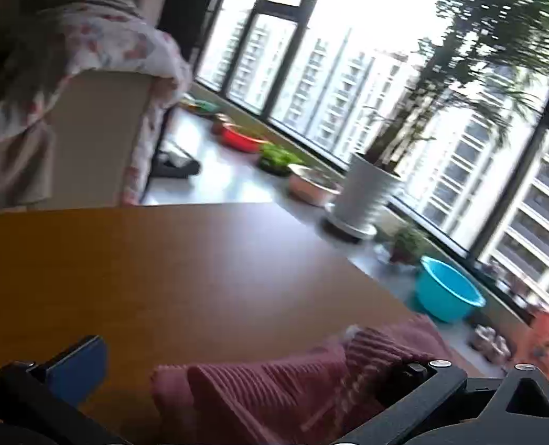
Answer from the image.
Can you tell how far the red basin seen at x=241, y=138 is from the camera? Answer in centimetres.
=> 274.6 cm.
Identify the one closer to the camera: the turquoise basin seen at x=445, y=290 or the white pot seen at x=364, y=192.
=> The turquoise basin.
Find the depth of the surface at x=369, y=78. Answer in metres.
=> 2.413 m.
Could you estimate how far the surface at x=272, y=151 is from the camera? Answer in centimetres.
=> 265.8 cm.
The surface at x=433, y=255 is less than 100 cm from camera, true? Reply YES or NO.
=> NO.
